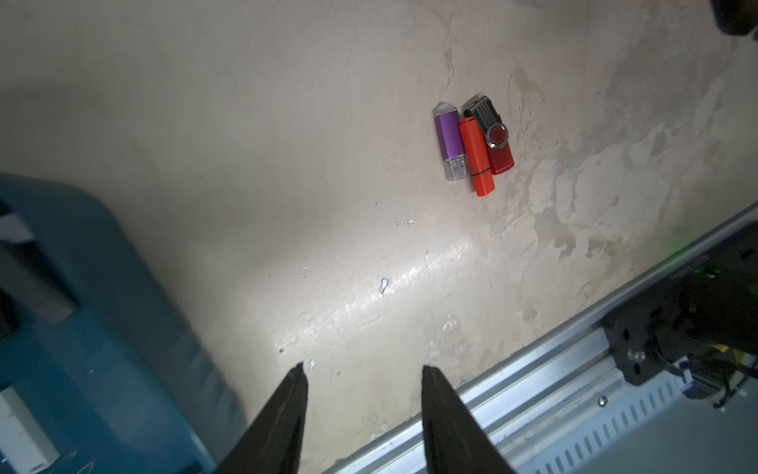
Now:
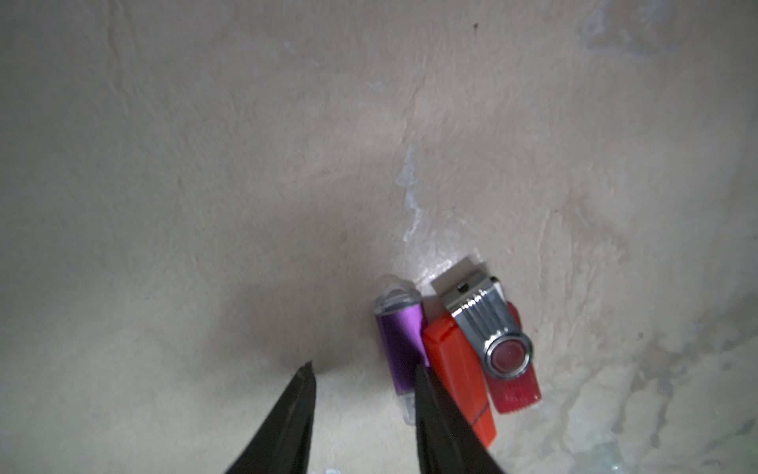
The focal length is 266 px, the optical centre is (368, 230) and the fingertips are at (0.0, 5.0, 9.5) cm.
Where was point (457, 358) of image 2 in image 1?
[475, 134]
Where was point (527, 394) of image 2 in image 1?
[507, 162]
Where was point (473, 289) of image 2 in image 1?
[480, 102]
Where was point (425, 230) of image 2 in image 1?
[457, 80]
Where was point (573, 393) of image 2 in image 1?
[529, 175]
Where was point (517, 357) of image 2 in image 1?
[501, 137]
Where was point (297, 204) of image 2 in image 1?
[401, 64]
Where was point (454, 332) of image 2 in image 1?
[472, 120]
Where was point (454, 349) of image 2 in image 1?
[473, 129]
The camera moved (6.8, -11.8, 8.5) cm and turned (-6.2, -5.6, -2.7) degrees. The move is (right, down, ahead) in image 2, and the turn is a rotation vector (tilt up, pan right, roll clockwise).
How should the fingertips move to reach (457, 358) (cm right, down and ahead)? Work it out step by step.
Match in image 1: (475, 134)
Lens distortion: small
Without the rotation = (475, 134) rotated by (6.2, 5.6, 2.7) degrees = (518, 101)
Parallax in y = 101 − 358 = -257 px
Pixels from centre = 101 − 230 = -129 px
Depth = (focal length × move down − pixels from centre × move ahead) ÷ parallax = (266 × (-11.8) − (-129) × 8.5) ÷ (-257) = (-3138.8 − (-1096.5)) ÷ (-257) = -2042.3 ÷ (-257) = 7.9 cm
Right of the camera ≈ 2.7 cm
Down from the camera ≈ 3.6 cm
Offset = (right, down, depth) − fingertips = (2.7, 3.6, 7.9) − (0.0, 5.0, 9.5) = (2.7, -1.4, -1.6) cm
Between the fingers? no
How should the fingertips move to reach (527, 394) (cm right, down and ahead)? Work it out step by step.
Match in image 1: (507, 162)
Lens distortion: small
Without the rotation = (507, 162) rotated by (6.2, 5.6, 2.7) degrees = (552, 133)
Parallax in y = 133 − 394 = -261 px
Pixels from centre = 133 − 230 = -97 px
Depth = (focal length × move down − pixels from centre × move ahead) ÷ parallax = (266 × (-11.8) − (-97) × 8.5) ÷ (-261) = (-3138.8 − (-824.5)) ÷ (-261) = -2314.3 ÷ (-261) = 8.9 cm
Right of the camera ≈ 5.3 cm
Down from the camera ≈ 5.2 cm
Offset = (right, down, depth) − fingertips = (5.3, 5.2, 8.9) − (0.0, 5.0, 9.5) = (5.3, 0.2, -0.6) cm
Between the fingers? no
